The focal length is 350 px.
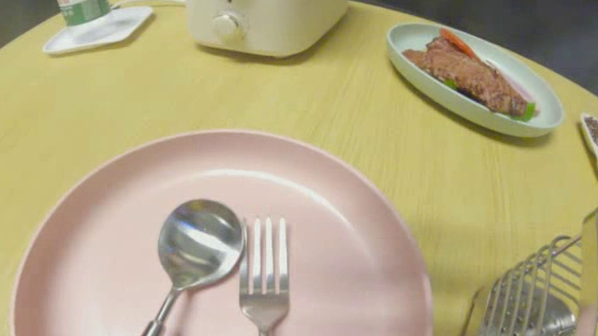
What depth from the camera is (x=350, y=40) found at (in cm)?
39.2

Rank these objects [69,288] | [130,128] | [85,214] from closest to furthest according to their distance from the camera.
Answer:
1. [69,288]
2. [85,214]
3. [130,128]

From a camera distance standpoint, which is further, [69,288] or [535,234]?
[535,234]

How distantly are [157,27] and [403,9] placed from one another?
421mm

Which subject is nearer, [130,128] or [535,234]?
[535,234]

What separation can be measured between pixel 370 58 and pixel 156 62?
223 millimetres

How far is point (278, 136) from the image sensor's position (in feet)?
0.697

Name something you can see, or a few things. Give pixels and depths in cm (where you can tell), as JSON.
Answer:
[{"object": "metal fork", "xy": [264, 274], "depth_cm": 17.1}, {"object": "spoon", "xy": [176, 285], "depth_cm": 15.8}, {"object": "pink plate", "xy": [348, 295], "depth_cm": 16.6}, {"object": "wire cutlery holder", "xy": [568, 333]}]

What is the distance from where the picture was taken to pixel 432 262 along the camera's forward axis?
0.196m

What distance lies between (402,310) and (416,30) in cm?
37.6

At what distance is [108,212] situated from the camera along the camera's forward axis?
183 mm

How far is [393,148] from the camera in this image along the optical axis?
0.262 metres

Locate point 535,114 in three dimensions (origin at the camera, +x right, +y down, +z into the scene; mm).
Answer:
(252, -83, 315)

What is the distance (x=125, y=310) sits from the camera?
0.149 meters

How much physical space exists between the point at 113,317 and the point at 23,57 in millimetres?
486

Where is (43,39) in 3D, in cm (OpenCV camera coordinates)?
(-39.0, -27.3, 42.1)

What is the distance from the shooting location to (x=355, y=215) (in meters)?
0.194

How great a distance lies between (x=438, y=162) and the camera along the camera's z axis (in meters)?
0.257
